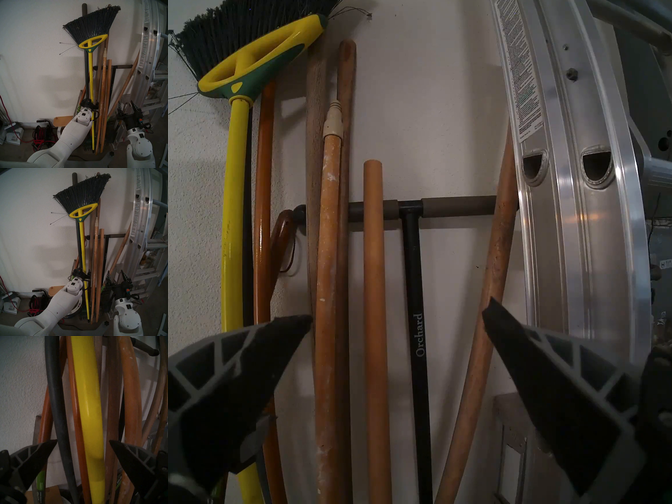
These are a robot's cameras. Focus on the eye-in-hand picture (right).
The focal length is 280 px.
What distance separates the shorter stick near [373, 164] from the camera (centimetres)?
Somewhere near 44.5 centimetres.
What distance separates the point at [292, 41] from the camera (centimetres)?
Somewhere near 33.1 centimetres.
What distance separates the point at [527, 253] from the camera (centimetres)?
Somewhere near 33.4 centimetres.
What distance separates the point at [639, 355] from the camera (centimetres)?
Somewhere near 21.4 centimetres.
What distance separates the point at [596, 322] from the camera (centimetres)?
Somewhere near 25.6 centimetres.
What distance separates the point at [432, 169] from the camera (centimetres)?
Somewhere near 52.1 centimetres.
